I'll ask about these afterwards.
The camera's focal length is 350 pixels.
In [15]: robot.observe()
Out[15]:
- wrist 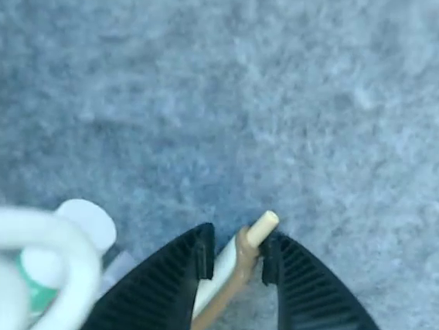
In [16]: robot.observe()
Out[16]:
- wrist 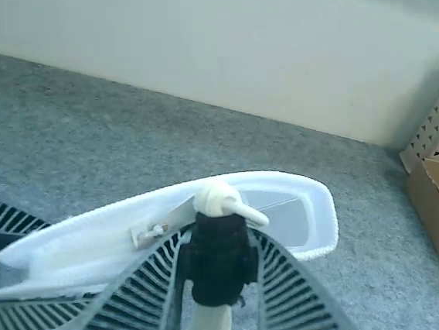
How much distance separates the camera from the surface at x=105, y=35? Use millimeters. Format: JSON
{"estimate_mm": 540}
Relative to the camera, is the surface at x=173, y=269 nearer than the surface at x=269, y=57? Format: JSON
{"estimate": true}
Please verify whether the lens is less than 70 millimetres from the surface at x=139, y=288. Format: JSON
{"estimate": false}
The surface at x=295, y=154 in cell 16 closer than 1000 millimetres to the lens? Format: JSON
{"estimate": true}
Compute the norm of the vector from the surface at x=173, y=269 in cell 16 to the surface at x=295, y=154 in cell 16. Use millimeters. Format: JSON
{"estimate_mm": 454}
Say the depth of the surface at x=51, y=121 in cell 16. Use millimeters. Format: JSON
{"estimate_mm": 472}
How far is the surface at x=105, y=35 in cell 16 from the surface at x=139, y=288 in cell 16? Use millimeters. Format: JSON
{"estimate_mm": 524}
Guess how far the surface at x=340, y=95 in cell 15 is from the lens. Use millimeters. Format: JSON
{"estimate_mm": 101}
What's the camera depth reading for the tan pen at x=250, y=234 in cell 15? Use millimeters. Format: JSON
{"estimate_mm": 113}
